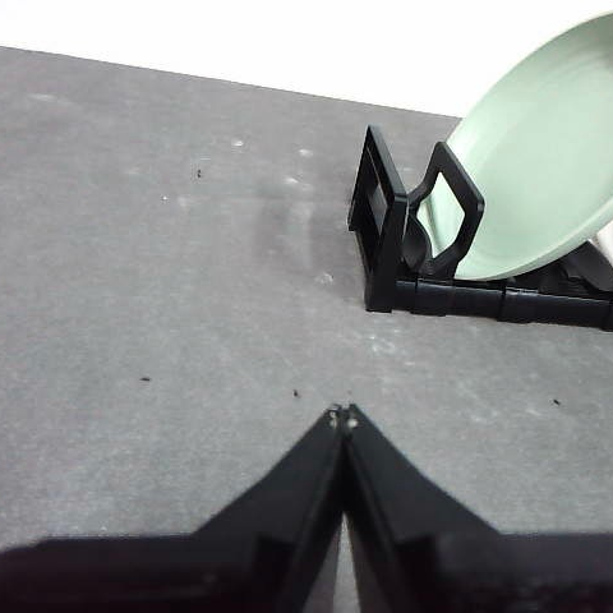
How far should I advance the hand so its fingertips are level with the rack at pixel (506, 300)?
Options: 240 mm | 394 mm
240 mm
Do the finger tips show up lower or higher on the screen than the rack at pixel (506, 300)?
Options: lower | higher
lower
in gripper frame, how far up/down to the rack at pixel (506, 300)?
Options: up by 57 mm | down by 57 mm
down by 57 mm
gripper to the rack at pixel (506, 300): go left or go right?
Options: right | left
right
